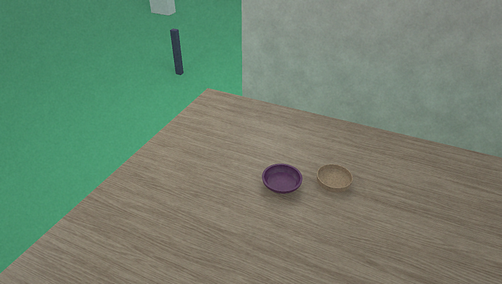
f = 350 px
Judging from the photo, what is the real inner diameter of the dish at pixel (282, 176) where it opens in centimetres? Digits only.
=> 6.8
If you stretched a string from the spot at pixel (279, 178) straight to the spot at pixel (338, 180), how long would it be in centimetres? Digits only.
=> 11.4
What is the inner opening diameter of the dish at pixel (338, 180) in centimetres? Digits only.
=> 6.4
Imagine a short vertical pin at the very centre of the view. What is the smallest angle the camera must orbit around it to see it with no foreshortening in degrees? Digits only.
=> 38
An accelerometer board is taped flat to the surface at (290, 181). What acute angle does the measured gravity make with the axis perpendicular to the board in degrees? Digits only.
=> 0
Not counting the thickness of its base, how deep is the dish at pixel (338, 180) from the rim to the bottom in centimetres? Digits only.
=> 1.0
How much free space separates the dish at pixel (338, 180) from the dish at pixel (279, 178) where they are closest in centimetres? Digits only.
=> 3.0
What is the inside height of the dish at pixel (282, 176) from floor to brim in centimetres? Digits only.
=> 1.3
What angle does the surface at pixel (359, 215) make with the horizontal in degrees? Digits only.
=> 0
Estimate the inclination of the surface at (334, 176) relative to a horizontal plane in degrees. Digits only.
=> 0
